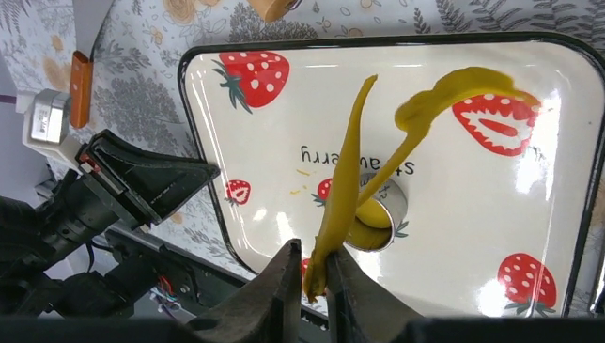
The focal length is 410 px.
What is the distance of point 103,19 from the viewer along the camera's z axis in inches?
17.47

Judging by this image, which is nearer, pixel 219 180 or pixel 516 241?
pixel 516 241

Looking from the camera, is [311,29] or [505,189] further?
[311,29]

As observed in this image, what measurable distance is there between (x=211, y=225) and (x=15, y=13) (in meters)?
0.368

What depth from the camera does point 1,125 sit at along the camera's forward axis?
699mm

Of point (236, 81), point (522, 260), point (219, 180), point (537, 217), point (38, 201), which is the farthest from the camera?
point (38, 201)

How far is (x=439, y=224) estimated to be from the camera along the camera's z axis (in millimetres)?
334

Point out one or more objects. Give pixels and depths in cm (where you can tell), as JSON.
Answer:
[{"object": "scraper", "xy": [90, 21], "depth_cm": 45.6}, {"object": "thin ragged yellow strip", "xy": [348, 171]}]

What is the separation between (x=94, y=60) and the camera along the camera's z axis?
49.3 cm

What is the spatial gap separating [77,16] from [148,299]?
49.1cm

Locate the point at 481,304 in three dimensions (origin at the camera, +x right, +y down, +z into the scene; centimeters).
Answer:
(15.9, 11.7, 34.7)

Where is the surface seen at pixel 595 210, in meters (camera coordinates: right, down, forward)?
(0.200, 0.027, 0.267)

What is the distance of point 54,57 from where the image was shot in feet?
1.761

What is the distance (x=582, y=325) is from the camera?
0.032 m

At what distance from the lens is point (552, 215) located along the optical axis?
11.01 inches

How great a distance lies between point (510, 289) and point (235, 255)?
1.008 feet

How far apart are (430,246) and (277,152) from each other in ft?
0.547

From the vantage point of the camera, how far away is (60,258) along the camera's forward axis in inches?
16.36
